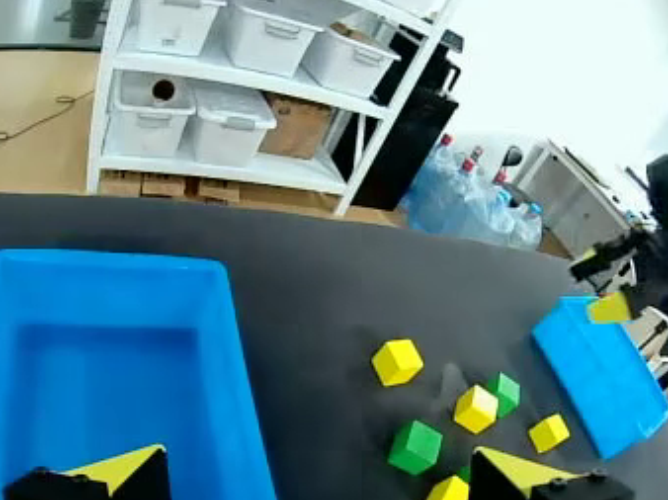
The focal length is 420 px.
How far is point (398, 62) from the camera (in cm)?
156.9
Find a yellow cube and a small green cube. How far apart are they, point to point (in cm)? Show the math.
Yellow cube: at (398, 362), depth ≈ 36.0 cm
Small green cube: at (502, 386), depth ≈ 39.5 cm
Offset across the image ≈ 12.6 cm
Depth offset = 39.5 - 36.0 = 3.5 cm
Straight-line distance = √(offset across the image² + depth offset²) = √(12.6² + 3.5²) = 13.1 cm
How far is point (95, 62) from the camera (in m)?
2.06
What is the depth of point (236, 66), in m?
1.26
